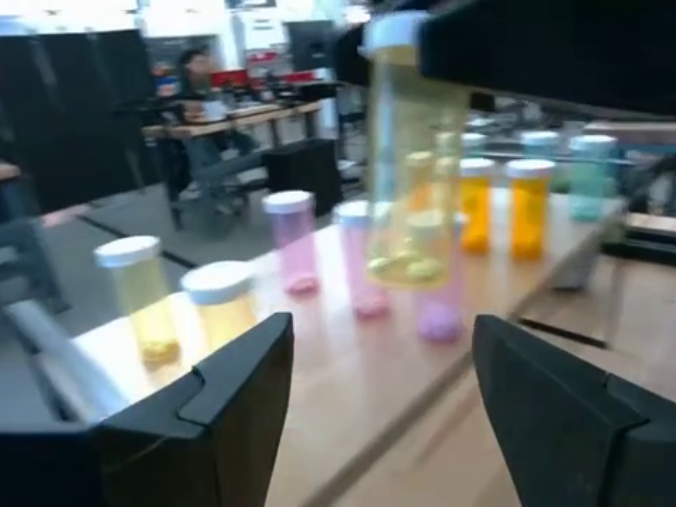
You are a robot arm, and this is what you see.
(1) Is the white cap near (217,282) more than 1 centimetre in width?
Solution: yes
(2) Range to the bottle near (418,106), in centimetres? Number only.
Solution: 9.9
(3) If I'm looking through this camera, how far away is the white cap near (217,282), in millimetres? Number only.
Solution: 173
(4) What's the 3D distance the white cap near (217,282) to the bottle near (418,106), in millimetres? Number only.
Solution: 107
